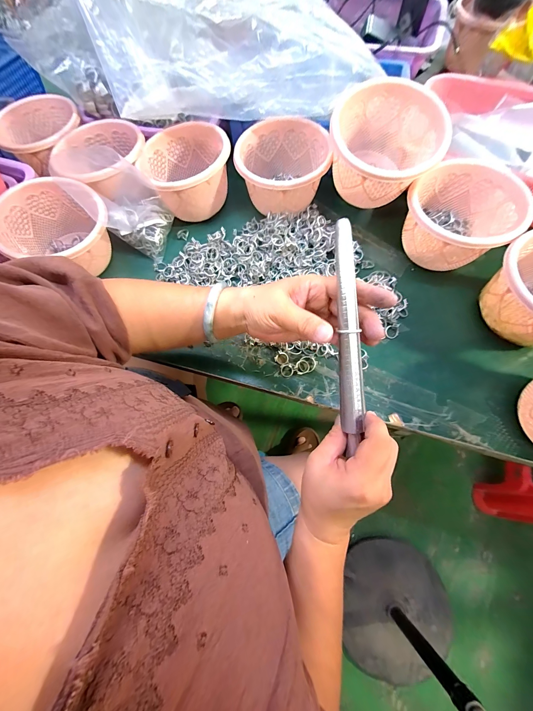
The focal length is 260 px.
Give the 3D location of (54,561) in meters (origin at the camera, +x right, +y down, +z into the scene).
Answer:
(-0.107, 0.104, 0.119)

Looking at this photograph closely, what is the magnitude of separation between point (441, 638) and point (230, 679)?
103.3 cm

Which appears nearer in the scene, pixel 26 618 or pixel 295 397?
pixel 26 618

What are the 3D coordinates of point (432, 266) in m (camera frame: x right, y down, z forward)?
(0.257, -0.136, 0.420)

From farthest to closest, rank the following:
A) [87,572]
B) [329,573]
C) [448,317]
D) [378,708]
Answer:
[378,708] > [448,317] > [329,573] > [87,572]

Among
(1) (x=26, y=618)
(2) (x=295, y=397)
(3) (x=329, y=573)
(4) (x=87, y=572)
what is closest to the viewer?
(1) (x=26, y=618)

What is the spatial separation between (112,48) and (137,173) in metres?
0.139

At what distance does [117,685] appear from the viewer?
10.3 cm

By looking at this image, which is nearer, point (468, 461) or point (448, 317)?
point (448, 317)

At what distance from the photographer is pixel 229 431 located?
347 millimetres

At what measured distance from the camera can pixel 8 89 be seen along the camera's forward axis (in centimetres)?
55.0

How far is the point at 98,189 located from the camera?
0.411m

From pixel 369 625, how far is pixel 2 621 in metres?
1.064

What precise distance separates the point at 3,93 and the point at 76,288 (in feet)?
2.237

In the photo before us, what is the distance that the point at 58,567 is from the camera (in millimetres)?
118

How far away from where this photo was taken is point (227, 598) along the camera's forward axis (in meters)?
0.156

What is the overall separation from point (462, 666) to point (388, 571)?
0.294 meters

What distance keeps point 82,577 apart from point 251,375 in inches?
10.40

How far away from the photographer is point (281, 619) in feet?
0.554

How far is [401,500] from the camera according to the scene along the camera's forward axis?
0.933 metres

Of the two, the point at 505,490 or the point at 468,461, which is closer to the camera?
the point at 505,490

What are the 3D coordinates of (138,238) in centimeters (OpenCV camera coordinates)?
(-21.2, -18.8, 42.5)

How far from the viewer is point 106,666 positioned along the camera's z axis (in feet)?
0.343
